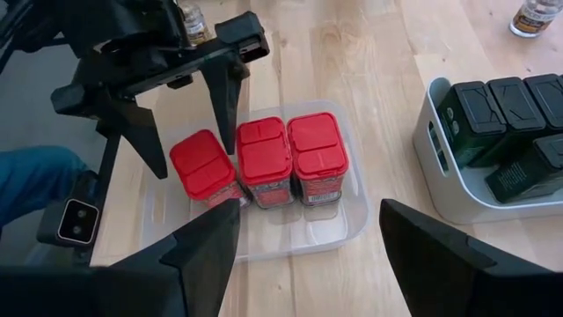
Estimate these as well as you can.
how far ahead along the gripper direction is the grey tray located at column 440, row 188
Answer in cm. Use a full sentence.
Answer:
Along the gripper's pointing direction, the grey tray lies ahead of the fingertips by 15.8 centimetres.
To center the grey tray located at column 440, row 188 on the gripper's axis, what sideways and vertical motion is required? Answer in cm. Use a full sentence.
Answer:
To line the gripper up with the grey tray located at column 440, row 188 in its own frame, it should move 14.4 centimetres to the right and 6.9 centimetres down.
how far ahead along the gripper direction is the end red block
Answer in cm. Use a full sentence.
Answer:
Along the gripper's pointing direction, the end red block lies ahead of the fingertips by 14.4 centimetres.
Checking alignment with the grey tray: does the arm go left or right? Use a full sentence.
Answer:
To grasp the grey tray, the jaws have to slide right.
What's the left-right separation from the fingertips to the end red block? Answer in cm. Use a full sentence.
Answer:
To be in line with the end red block, the fingertips should slide 8.0 centimetres to the left.
